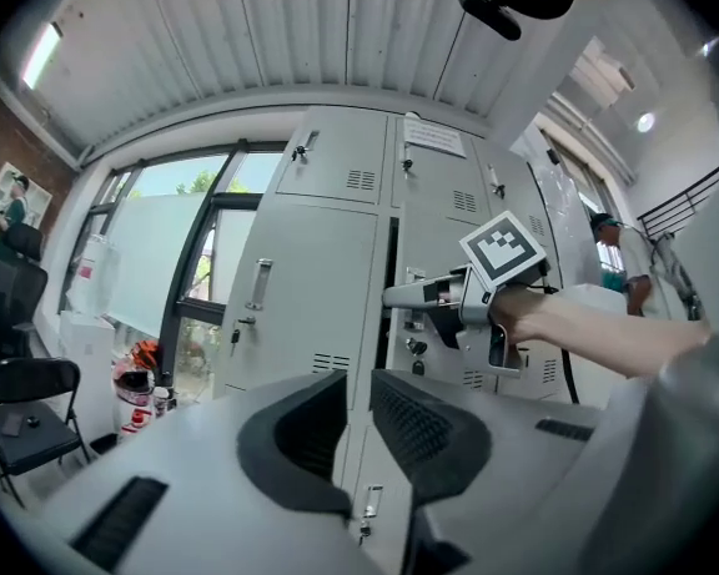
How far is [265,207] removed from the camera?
401mm

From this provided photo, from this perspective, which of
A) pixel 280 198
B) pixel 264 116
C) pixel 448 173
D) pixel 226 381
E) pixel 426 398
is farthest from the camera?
pixel 264 116

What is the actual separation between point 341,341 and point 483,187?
586mm

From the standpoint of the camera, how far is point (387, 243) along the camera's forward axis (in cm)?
40.1

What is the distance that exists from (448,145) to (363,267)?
0.525 meters

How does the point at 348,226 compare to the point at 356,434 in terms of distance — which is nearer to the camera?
the point at 356,434

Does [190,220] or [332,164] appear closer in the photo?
[332,164]

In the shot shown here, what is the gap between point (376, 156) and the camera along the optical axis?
0.459 metres

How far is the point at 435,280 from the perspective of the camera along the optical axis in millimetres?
205

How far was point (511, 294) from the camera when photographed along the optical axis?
166 millimetres

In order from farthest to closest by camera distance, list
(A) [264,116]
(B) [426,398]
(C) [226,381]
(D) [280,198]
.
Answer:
(A) [264,116] → (D) [280,198] → (C) [226,381] → (B) [426,398]

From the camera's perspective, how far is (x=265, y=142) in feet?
4.349

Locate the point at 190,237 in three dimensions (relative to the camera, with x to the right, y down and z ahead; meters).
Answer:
(-1.193, -0.342, 1.038)

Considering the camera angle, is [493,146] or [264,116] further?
[264,116]

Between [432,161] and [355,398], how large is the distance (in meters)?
0.642

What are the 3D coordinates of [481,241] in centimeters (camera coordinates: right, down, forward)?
(12.4, -4.6, 16.9)

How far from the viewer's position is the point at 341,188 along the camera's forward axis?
0.426m

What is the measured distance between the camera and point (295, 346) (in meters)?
0.341

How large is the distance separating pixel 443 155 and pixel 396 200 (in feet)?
0.881

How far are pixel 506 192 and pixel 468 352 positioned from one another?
23.24 inches

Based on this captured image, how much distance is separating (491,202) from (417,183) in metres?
0.234

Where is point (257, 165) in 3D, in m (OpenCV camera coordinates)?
(-0.881, -1.050, 1.327)

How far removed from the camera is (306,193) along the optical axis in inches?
16.42
